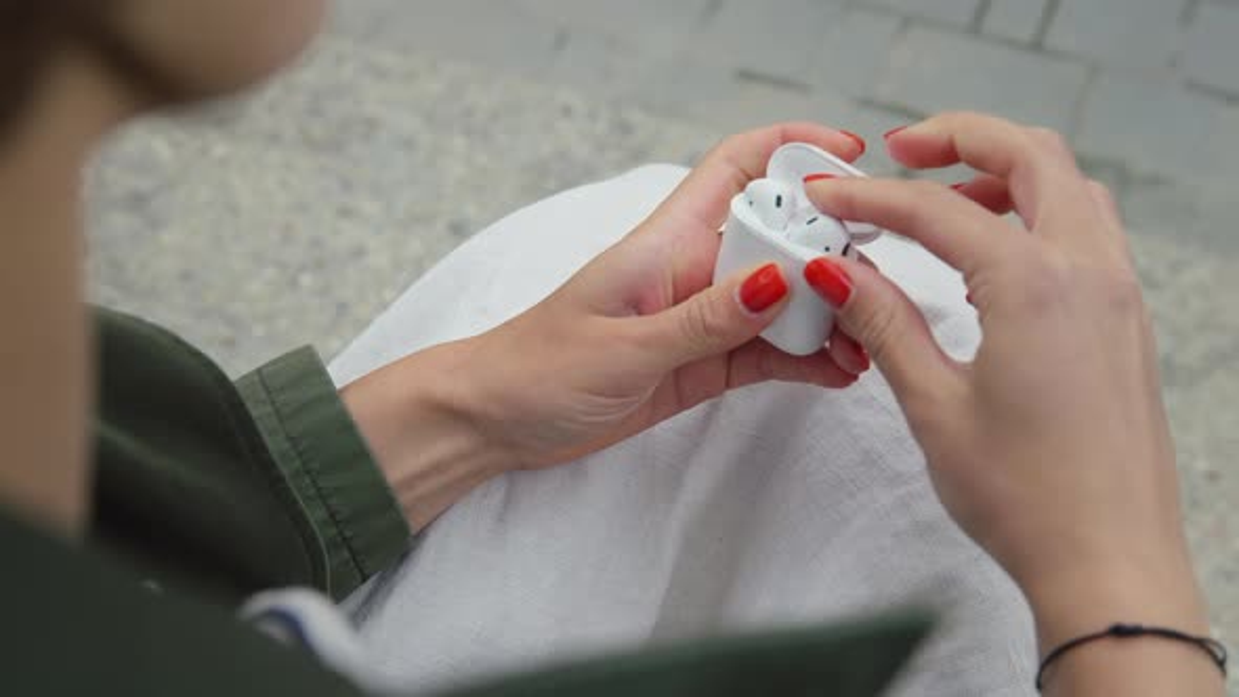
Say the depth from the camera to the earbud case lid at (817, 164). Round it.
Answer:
0.70 metres
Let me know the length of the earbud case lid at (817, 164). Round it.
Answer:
0.04 metres
